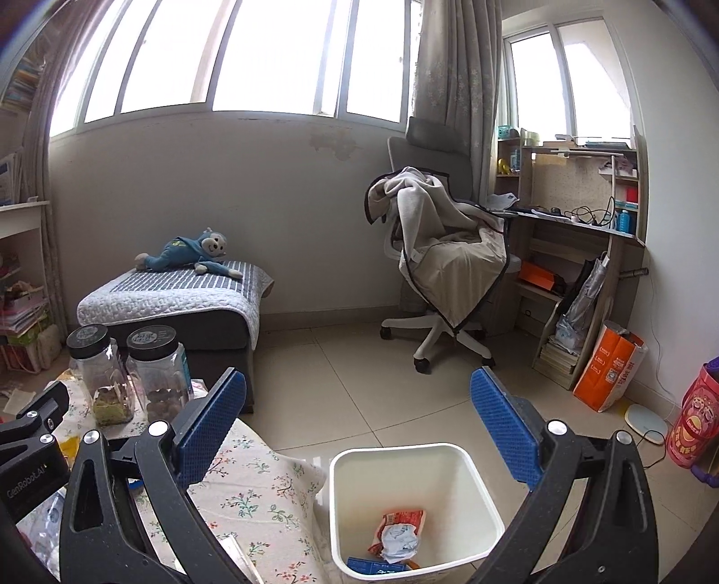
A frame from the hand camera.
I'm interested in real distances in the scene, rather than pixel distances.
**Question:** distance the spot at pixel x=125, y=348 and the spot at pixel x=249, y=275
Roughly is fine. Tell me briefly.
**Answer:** Approximately 50 cm.

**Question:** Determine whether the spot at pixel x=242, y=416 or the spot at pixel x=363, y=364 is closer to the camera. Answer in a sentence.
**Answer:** The spot at pixel x=242, y=416 is closest.

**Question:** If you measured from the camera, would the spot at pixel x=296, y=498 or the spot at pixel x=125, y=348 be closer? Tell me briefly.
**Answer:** The spot at pixel x=296, y=498, I think.

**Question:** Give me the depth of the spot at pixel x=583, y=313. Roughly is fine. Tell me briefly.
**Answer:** Roughly 84 cm.

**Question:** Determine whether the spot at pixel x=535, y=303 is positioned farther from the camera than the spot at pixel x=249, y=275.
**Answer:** Yes.

